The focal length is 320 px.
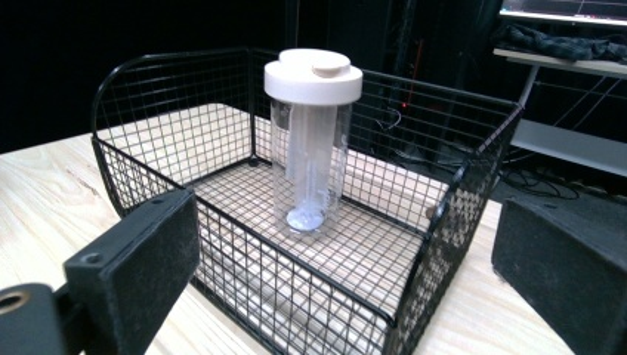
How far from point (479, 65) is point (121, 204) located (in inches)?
67.94

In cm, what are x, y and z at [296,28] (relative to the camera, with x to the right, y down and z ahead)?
(-7.9, -71.0, 153.2)

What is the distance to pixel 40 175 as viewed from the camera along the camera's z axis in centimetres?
42.5

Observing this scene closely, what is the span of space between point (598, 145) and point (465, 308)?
1819mm

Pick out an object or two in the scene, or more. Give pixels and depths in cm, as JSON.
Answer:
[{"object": "broad white lid", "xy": [315, 76], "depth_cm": 25.2}]

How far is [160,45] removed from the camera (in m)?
1.093

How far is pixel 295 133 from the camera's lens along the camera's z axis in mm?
279

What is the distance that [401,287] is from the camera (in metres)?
0.296

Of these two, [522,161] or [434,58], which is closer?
[434,58]

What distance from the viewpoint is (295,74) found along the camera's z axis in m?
0.255

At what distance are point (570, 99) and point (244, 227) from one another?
1960 millimetres

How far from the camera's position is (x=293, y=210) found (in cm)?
32.2

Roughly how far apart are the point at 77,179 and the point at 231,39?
1.051 m

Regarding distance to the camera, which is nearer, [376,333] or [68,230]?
[376,333]

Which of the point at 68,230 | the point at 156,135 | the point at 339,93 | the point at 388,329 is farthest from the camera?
the point at 156,135

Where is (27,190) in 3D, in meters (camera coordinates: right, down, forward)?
(-0.354, 0.016, 0.395)

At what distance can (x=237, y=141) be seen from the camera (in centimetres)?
55.9

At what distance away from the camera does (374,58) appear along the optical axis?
61.42 inches
